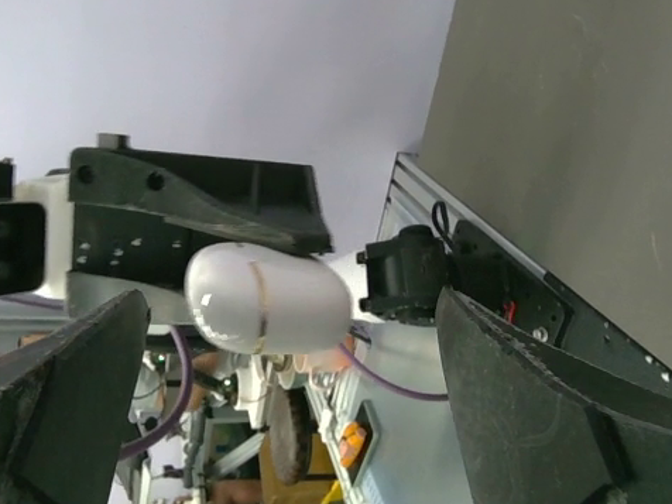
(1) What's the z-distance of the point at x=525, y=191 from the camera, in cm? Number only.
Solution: 55.9
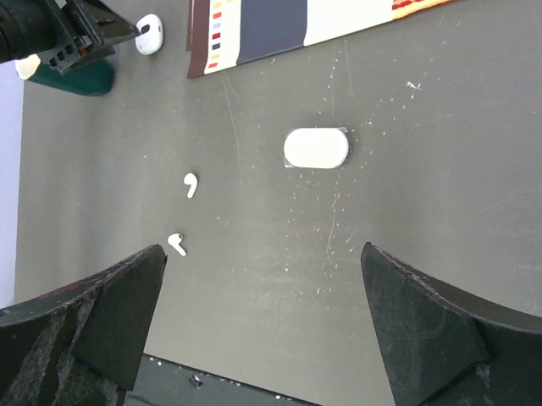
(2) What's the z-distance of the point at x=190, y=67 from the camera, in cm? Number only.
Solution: 45.1
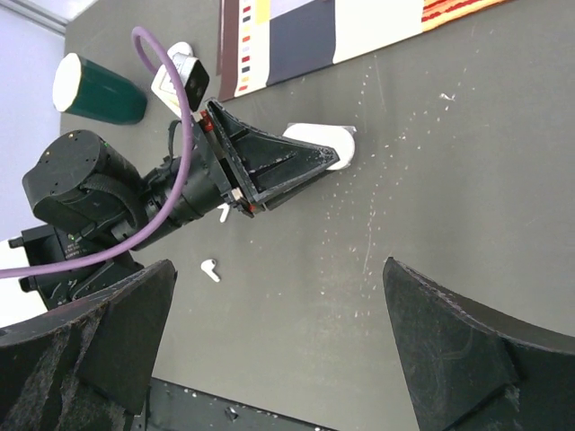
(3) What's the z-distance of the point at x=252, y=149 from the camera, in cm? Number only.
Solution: 30.0
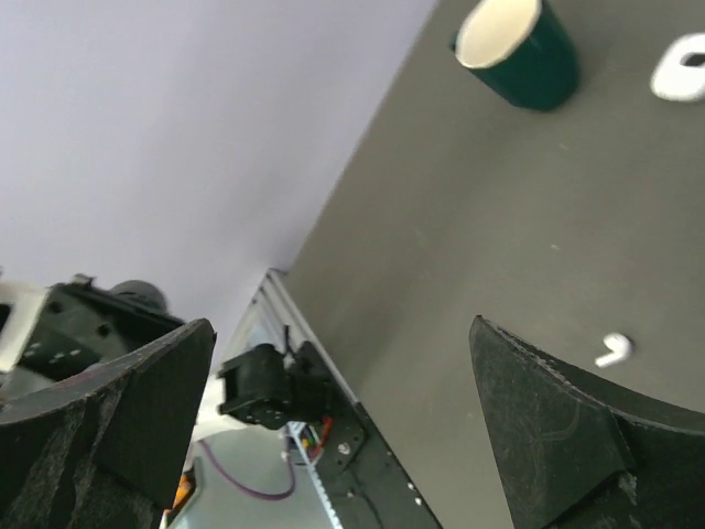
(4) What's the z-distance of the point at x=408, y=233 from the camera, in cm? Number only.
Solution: 57.3
